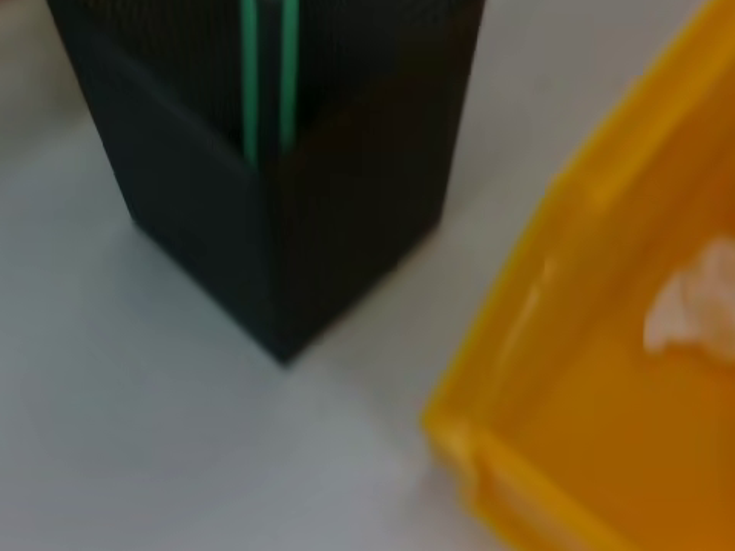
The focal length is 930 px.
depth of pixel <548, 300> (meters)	0.200
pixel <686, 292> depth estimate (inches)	10.5
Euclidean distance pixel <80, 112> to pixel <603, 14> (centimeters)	18.9
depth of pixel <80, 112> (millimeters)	314
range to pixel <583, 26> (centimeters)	33.7
